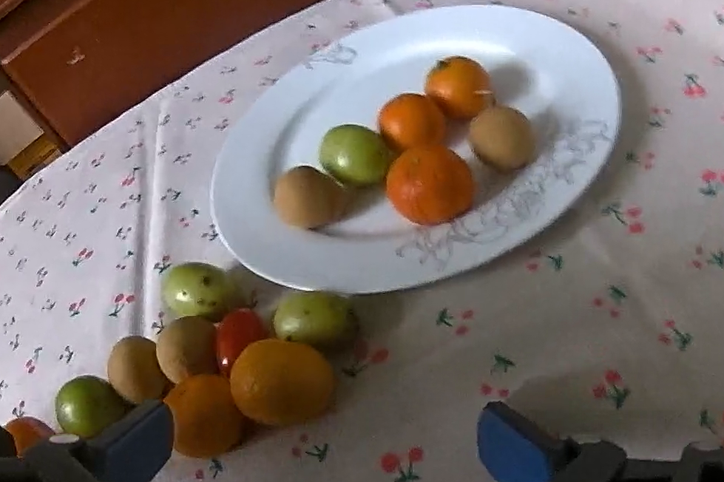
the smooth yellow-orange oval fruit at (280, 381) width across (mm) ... 35
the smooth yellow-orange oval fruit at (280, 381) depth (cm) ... 17.5
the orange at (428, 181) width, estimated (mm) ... 33
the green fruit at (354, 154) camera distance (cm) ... 23.1
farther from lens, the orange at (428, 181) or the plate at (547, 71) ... plate
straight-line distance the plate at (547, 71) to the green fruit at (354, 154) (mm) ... 108
